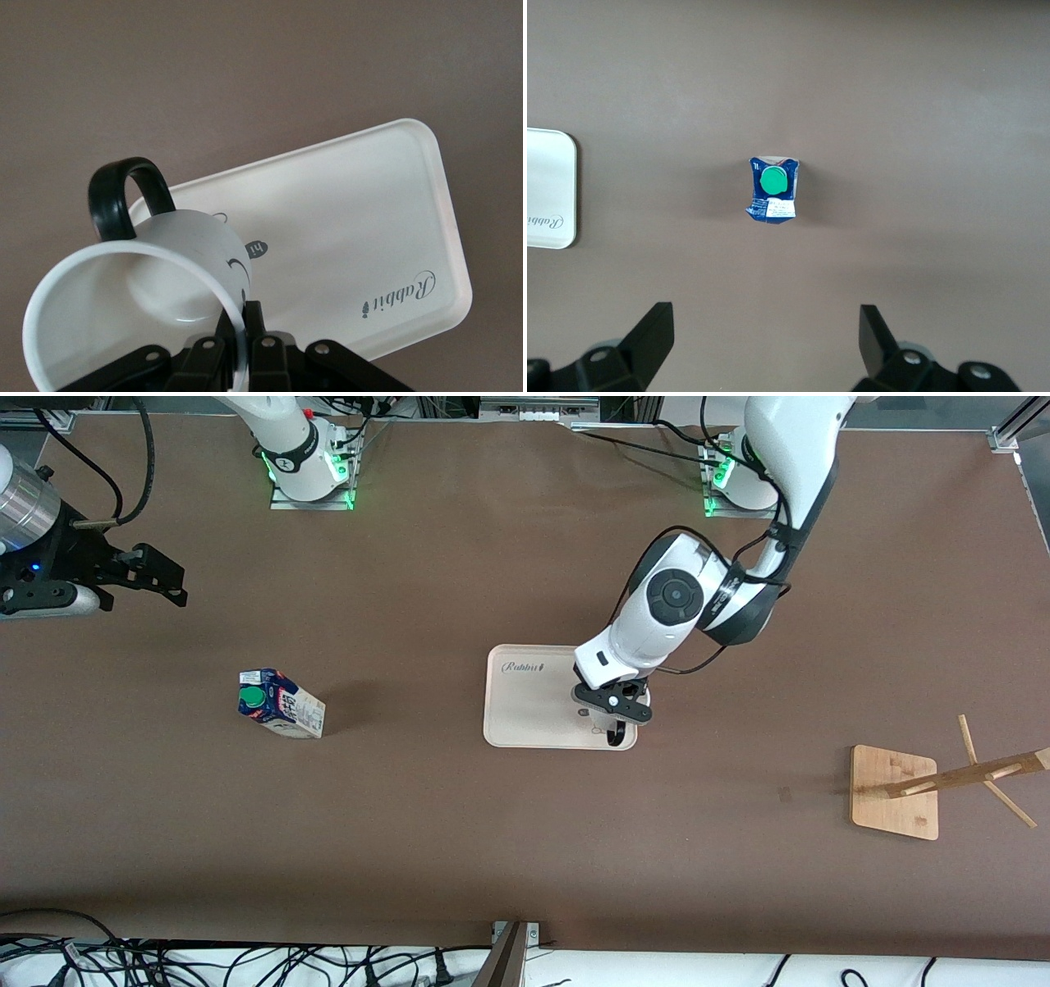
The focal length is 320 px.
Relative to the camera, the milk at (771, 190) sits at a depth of 379 mm.
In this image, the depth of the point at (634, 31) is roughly 544 mm.
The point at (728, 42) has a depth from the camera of 545 mm.
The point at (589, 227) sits 595 mm from the camera.
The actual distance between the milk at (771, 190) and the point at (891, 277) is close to 348 mm.
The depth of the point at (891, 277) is 601 mm.
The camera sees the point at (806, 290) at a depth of 608 mm.
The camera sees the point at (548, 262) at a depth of 606 mm.
